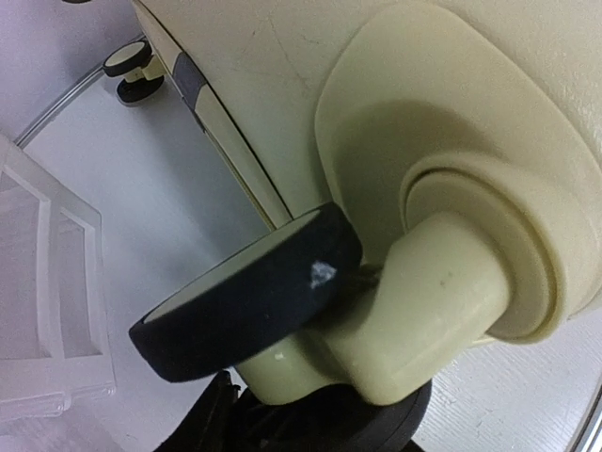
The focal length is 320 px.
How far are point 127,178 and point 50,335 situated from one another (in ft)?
0.541

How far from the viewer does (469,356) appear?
0.763 feet

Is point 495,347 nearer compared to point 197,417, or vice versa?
point 197,417

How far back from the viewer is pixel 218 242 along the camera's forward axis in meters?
0.259

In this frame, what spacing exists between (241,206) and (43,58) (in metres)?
0.315

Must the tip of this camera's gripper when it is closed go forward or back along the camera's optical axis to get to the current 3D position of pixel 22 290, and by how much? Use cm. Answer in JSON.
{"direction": "forward", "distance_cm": 5.1}

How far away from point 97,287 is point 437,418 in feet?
1.006

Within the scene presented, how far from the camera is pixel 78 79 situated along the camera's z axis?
0.330 meters

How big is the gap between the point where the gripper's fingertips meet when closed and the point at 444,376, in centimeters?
19.9

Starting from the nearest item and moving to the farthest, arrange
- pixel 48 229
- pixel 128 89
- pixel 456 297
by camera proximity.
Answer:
pixel 456 297 < pixel 48 229 < pixel 128 89

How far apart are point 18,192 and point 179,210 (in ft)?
0.455

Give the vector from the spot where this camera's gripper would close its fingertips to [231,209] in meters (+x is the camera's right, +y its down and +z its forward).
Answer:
(-0.051, -0.062, 0.176)

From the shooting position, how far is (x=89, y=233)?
23.9 cm

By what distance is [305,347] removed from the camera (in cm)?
6.1

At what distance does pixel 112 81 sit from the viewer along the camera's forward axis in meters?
0.317

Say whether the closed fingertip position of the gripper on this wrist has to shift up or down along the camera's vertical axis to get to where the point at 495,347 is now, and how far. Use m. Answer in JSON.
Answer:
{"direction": "down", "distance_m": 0.061}

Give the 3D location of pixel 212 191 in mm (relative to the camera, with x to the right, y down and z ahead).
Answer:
(-71, -26, 274)

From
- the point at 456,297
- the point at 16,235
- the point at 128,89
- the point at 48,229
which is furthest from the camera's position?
the point at 128,89

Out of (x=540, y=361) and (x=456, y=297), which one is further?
(x=540, y=361)

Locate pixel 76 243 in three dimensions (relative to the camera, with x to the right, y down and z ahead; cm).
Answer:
(-17.1, 1.8, 21.5)

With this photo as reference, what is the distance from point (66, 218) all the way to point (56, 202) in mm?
17

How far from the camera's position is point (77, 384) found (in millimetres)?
165

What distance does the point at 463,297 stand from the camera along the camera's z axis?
5.1 centimetres

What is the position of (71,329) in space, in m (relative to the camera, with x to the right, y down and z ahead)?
(-0.158, 0.077, 0.184)

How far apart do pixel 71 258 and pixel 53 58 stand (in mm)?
272

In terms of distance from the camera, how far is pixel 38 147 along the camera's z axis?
28.6 cm

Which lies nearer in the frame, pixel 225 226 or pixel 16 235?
pixel 16 235
